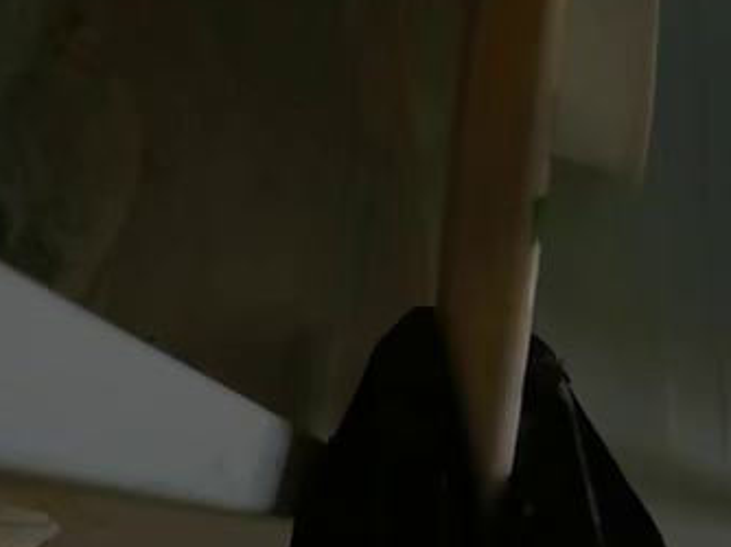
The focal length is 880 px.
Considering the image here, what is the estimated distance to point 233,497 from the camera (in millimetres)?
79

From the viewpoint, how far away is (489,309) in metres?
0.081

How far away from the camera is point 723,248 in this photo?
322 millimetres

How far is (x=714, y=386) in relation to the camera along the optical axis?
0.316 metres

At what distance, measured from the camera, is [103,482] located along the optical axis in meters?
0.068
